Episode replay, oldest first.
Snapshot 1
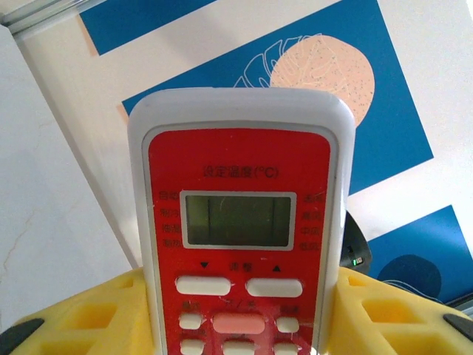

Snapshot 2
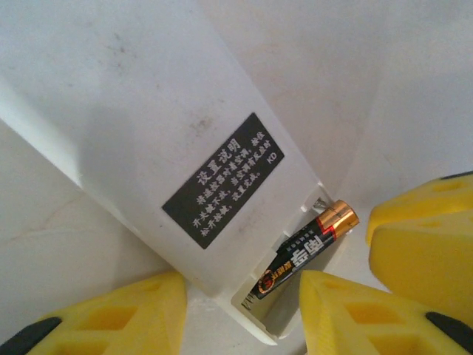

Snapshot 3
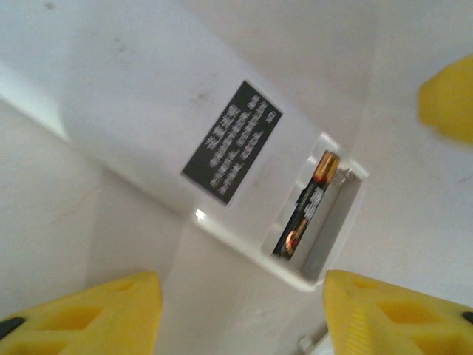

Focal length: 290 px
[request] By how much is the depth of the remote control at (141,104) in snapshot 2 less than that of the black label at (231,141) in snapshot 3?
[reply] 0.023 meters
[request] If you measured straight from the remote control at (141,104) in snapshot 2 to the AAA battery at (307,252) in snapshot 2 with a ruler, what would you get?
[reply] approximately 0.069 meters
